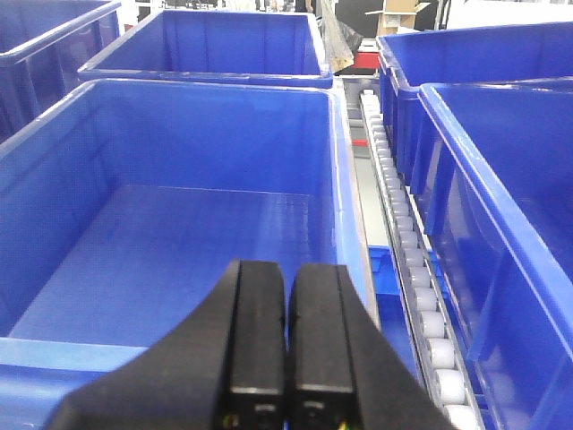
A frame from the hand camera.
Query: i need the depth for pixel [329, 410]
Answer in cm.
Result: Somewhere near 7.7 centimeters.
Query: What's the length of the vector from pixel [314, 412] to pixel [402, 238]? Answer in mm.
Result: 534 millimeters or so.
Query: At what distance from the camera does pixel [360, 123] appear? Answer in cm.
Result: Estimated at 103.1 centimeters.
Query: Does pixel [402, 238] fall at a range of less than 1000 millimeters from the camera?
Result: yes
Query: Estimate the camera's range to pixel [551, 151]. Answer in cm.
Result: About 61.9 centimeters.
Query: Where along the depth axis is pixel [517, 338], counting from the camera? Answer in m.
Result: Estimated at 0.324 meters.
